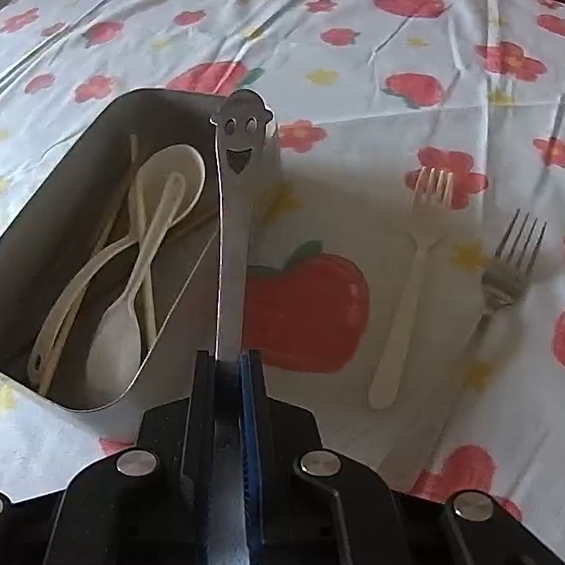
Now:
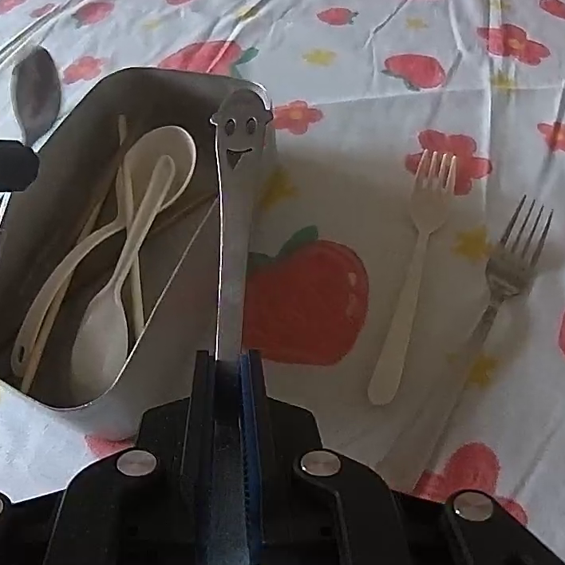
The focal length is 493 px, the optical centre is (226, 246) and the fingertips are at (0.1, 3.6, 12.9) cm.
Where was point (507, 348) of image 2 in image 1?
[502, 354]
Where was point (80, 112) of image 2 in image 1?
[93, 132]
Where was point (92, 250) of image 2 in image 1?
[107, 263]
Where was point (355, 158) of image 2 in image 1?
[356, 175]
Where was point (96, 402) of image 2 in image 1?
[110, 406]
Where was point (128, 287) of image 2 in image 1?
[140, 298]
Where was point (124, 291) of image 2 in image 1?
[136, 301]
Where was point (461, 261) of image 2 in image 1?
[458, 271]
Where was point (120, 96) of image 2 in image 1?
[132, 116]
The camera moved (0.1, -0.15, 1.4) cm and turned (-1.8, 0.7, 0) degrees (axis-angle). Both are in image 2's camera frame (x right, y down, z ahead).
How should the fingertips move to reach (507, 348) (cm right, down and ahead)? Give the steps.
Same point in image 1: (502, 354)
Lens distortion: significant, but it mostly cancels in the depth
Without the rotation = (502, 354) rotated by (1.8, -0.7, 0) degrees = (492, 337)
Parallax in x = 492 - 507 = -15 px
Pixels from centre = 492 - 226 = 266 px
Depth = (focal length · move right - pixels from centre · move ahead) / parallax = (493 · 0.1 - 266 · 1.4) / (-15) = (49.3 - 372.4) / (-15) = -323.1 / (-15) = 21.5 cm
Right of the camera ≈ 14.2 cm
Down from the camera ≈ 5.1 cm
From the fingertips = (right, down, depth) - fingertips = (14.2, 5.1, 21.5) - (0.1, 3.6, 12.9) = (14.1, 1.5, 8.6) cm
If I closed now, would that point be between the fingertips? no
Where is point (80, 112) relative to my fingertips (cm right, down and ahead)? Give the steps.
Same point in image 1: (93, 132)
Lens distortion: too large to triangulate
Estimated depth ≈ 29.4 cm
Right of the camera ≈ -9.2 cm
Down from the camera ≈ -8.4 cm
From the fingertips = (right, down, depth) - fingertips = (-9.2, -8.4, 29.4) - (0.1, 3.6, 12.9) = (-9.3, -12.0, 16.5) cm
If I closed now, would that point be between the fingertips? no
